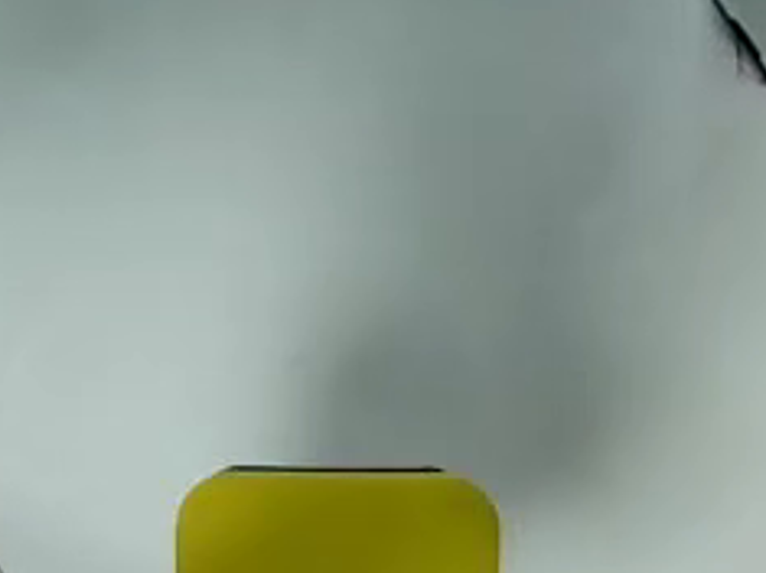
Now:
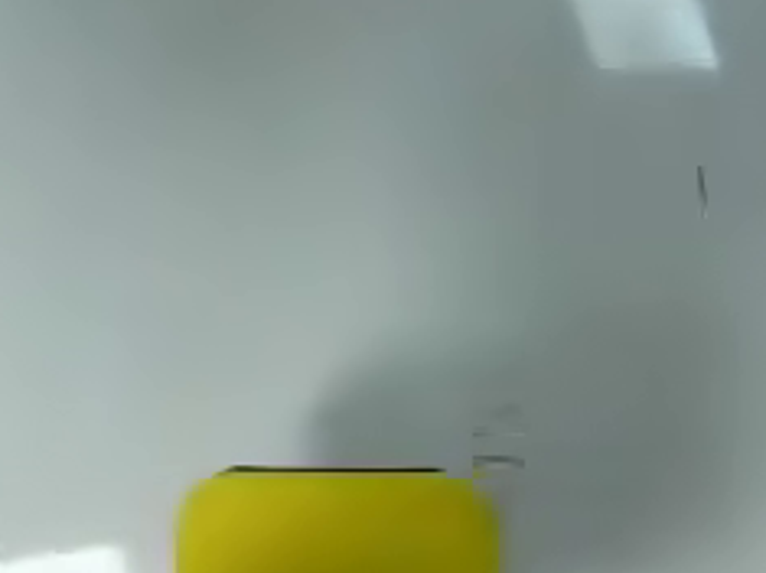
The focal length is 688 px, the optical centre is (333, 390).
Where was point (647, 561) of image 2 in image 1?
out of view
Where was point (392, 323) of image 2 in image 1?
out of view
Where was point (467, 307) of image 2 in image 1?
out of view
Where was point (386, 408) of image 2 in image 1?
[691, 10]
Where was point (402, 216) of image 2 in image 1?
out of view
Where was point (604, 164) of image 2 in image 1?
out of view
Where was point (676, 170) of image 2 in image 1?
out of view
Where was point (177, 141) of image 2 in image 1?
out of view
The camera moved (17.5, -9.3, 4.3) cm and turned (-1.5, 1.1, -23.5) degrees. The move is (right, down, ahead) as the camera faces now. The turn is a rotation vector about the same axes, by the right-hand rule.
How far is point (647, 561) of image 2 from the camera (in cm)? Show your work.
Same point in image 1: out of view, so can't triangulate
Depth ≈ 17.1 cm
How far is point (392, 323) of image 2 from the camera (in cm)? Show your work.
Same point in image 1: out of view, so can't triangulate
Depth ≈ 17.3 cm
